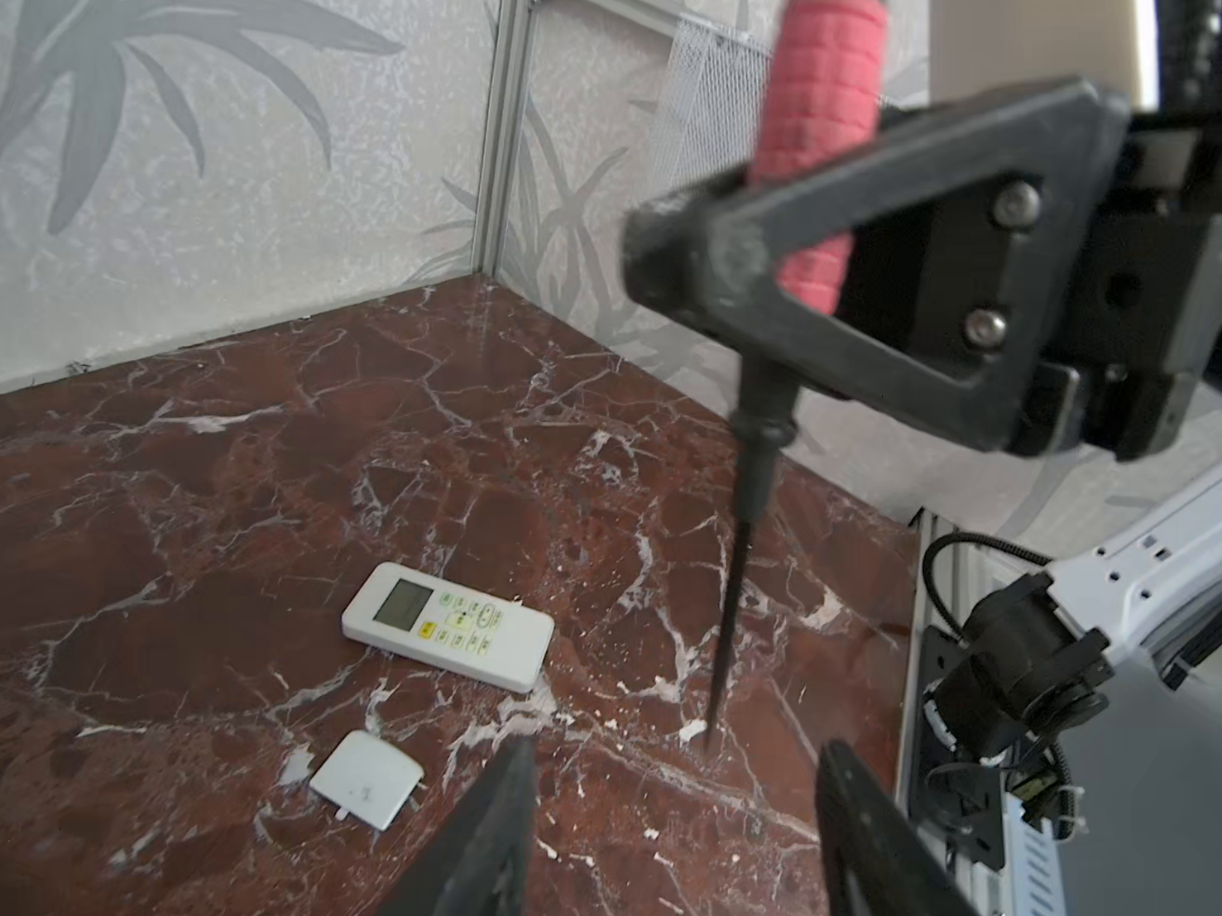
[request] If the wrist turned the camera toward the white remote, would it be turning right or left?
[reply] left
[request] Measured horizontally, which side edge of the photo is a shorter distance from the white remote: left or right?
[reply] left
